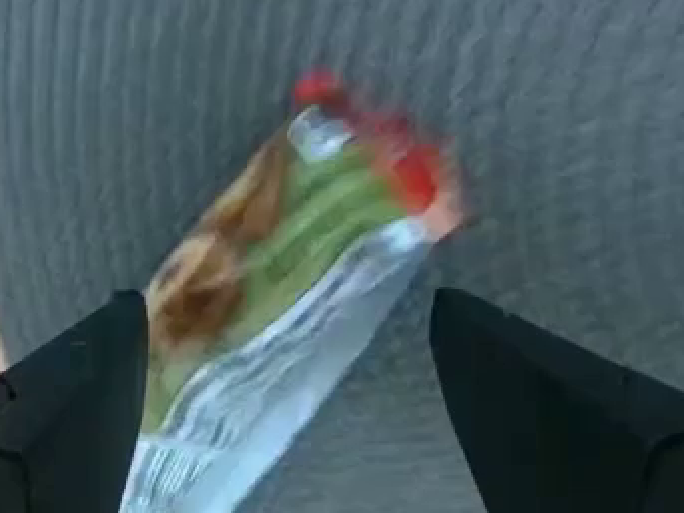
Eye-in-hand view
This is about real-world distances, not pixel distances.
Input: Tell me the distance between the point at (584, 119) and the point at (652, 175).
Output: About 1.5 centimeters
Input: Camera distance of the point at (382, 227)?
Output: About 10.2 centimeters
Input: Need depth of the point at (183, 153) from the camera.
Output: About 13.0 centimeters
Input: How far is the point at (674, 147) from me, looking through this camera?
Output: About 11.7 centimeters
